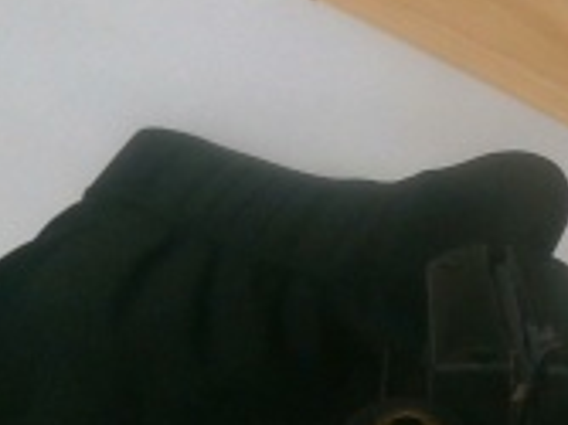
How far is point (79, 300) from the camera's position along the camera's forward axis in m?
0.229

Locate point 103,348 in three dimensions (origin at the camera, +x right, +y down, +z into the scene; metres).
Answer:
(-0.050, 0.039, 0.222)

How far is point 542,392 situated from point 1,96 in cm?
24.7

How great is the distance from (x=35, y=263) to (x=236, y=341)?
0.216ft

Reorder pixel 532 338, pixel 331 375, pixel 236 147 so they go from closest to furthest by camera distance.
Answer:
pixel 532 338 → pixel 331 375 → pixel 236 147

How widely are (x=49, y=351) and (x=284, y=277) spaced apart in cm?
6.9

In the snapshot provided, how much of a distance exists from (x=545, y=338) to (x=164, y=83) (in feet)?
0.732

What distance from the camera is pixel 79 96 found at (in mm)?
281

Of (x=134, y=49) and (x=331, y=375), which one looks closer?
(x=331, y=375)

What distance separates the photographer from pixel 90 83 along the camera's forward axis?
0.934 ft

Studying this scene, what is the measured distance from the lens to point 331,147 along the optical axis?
0.269 meters

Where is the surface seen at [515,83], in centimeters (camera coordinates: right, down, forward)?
(10.0, -5.6, 31.2)

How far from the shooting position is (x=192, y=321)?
0.734 feet

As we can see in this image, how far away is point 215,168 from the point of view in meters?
0.248

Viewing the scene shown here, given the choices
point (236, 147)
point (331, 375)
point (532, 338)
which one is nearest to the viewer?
point (532, 338)

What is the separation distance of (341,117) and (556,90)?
103 mm

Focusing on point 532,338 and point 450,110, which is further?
point 450,110

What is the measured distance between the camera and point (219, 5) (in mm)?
307

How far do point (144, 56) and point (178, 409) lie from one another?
140 millimetres

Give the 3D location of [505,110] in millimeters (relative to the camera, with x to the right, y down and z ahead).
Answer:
(85, -39, 277)

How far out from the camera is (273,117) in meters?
0.276

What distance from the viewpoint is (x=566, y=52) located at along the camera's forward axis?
321 mm

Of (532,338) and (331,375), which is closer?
(532,338)
